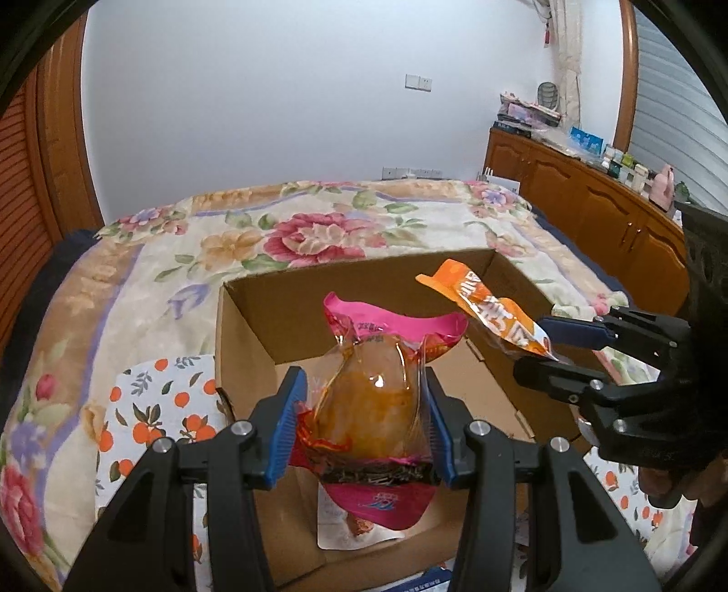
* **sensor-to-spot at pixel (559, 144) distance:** 1.067 m
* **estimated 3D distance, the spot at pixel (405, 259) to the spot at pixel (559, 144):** 1.553 m
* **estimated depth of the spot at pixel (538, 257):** 0.620 m
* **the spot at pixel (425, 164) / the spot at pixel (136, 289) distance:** 1.737 m
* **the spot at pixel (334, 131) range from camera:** 1.359 m
